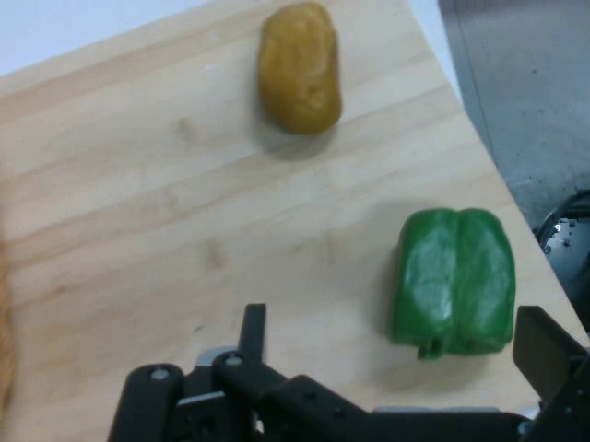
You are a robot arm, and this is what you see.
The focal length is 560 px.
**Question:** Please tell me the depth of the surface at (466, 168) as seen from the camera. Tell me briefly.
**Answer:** I'd say 374 mm.

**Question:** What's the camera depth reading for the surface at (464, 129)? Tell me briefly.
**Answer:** About 382 mm from the camera.

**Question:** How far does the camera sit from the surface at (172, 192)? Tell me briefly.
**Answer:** It's 386 mm away.

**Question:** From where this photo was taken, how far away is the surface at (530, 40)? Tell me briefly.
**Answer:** 1076 mm from the camera.

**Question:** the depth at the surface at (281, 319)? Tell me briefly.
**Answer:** 353 mm, roughly.

